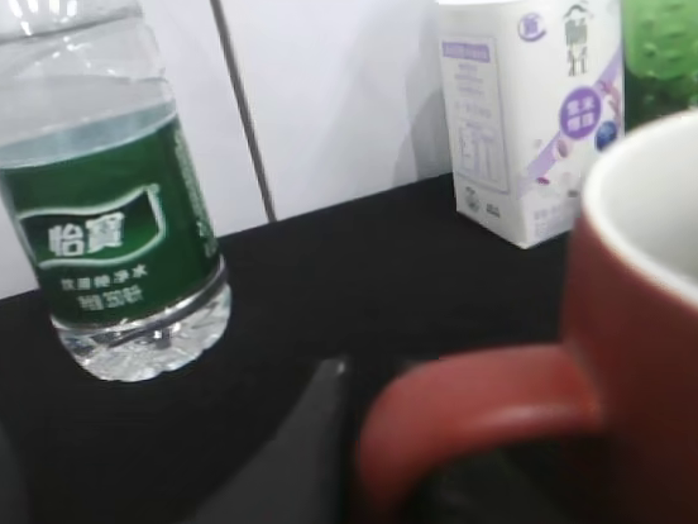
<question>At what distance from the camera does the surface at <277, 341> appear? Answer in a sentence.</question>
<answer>The surface at <277, 341> lies at roughly 8.4 inches from the camera.</answer>
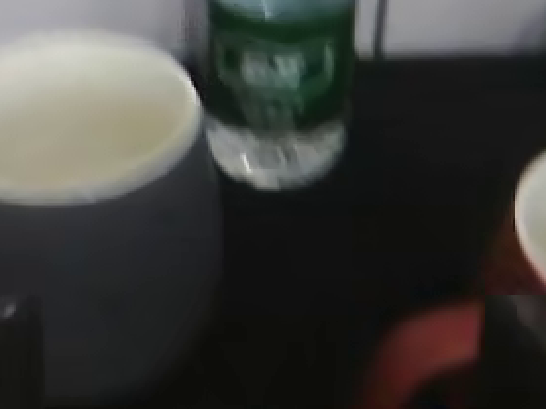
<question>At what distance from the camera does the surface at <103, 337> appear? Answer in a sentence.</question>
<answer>The surface at <103, 337> lies at roughly 10.5 inches from the camera.</answer>
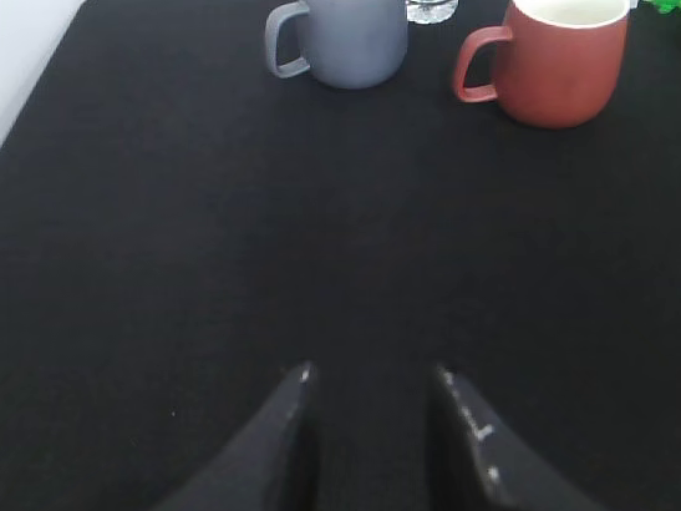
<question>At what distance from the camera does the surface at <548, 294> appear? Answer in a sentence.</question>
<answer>The surface at <548, 294> lies at roughly 13.6 inches from the camera.</answer>
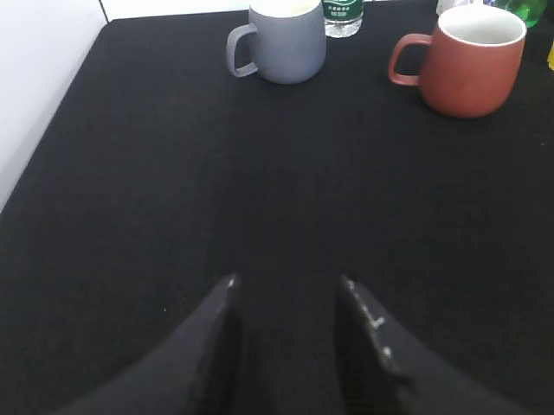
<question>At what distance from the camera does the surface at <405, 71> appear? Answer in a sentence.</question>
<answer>The surface at <405, 71> lies at roughly 19.5 inches from the camera.</answer>
